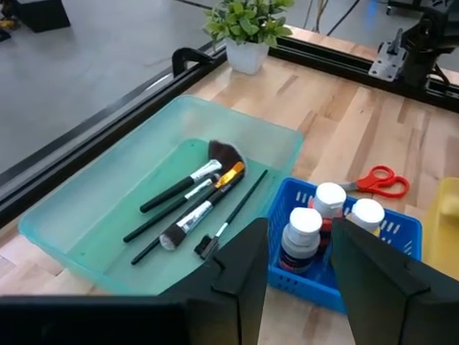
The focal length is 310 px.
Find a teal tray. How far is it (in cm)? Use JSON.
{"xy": [77, 223], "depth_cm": 33.1}
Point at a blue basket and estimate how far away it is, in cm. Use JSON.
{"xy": [312, 286], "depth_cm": 26.7}
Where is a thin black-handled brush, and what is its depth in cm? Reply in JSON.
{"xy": [207, 245], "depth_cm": 33.7}
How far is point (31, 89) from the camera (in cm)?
197.7
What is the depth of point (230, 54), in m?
0.585
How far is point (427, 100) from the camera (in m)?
0.597
